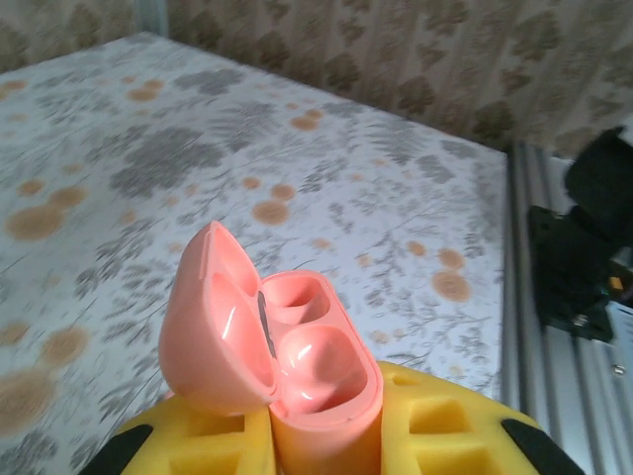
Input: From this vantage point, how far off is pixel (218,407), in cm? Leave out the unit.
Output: 6.0
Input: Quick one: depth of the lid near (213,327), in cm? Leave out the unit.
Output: 5.5
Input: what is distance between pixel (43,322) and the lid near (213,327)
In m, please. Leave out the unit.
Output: 0.303
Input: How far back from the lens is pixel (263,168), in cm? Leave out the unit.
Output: 47.9
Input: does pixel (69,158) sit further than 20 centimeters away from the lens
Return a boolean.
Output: true
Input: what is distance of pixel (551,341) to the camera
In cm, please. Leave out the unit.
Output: 35.9
